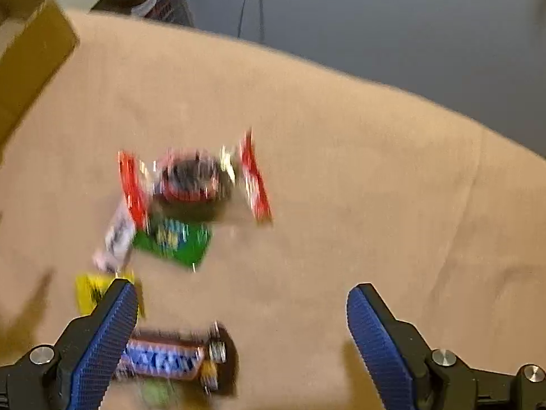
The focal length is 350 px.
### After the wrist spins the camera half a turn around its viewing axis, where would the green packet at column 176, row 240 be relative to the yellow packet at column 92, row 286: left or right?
left

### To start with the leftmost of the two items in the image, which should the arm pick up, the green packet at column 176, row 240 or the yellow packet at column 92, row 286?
the yellow packet

